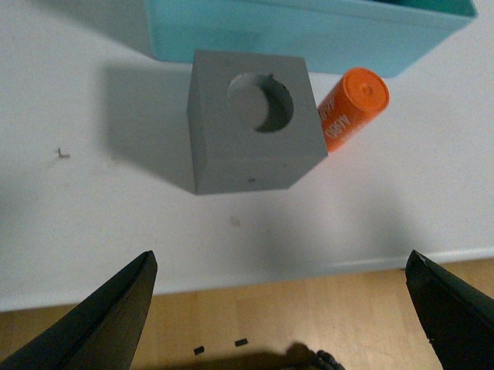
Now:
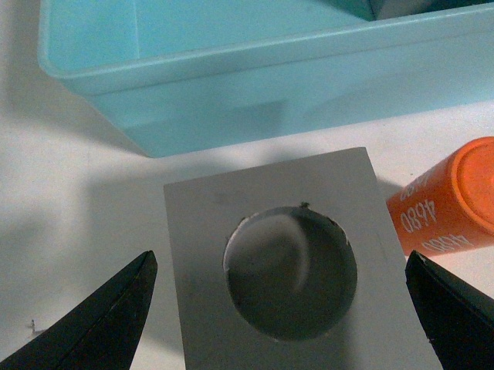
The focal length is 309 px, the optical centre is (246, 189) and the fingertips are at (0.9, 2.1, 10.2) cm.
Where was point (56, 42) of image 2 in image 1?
out of view
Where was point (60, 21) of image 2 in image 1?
out of view
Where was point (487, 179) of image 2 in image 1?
[359, 84]
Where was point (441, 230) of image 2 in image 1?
[335, 115]
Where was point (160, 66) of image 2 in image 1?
out of view
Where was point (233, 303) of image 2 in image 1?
[231, 110]
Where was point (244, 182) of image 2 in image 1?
[240, 58]
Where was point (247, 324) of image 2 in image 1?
[238, 121]
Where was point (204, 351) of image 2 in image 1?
[215, 126]
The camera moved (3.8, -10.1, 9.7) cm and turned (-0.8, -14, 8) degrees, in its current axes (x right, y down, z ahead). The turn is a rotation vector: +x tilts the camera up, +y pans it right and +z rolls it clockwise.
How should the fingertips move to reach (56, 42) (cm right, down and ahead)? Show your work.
Match in image 1: out of view, so can't triangulate
Estimated depth ≈ 12.9 cm
Right of the camera = (x - centre x) · depth / focal length = (56 - 246) · 12.9 / 309 = -7.9 cm
Down from the camera = (y - centre y) · depth / focal length = (42 - 189) · 12.9 / 309 = -6.1 cm
From the fingertips = (right, down, depth) - fingertips = (-7.9, -6.1, 12.9) - (0.9, 2.1, 10.2) = (-8.8, -8.2, 2.7) cm
Between the fingers? no
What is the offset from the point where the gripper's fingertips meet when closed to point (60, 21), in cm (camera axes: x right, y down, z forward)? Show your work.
Match in image 1: out of view, so can't triangulate
Estimated depth ≈ 13.5 cm
Right of the camera ≈ -8.2 cm
Down from the camera ≈ -7.5 cm
From the fingertips = (right, down, depth) - fingertips = (-8.2, -7.5, 13.5) - (0.9, 2.1, 10.2) = (-9.1, -9.6, 3.3) cm
Between the fingers? no
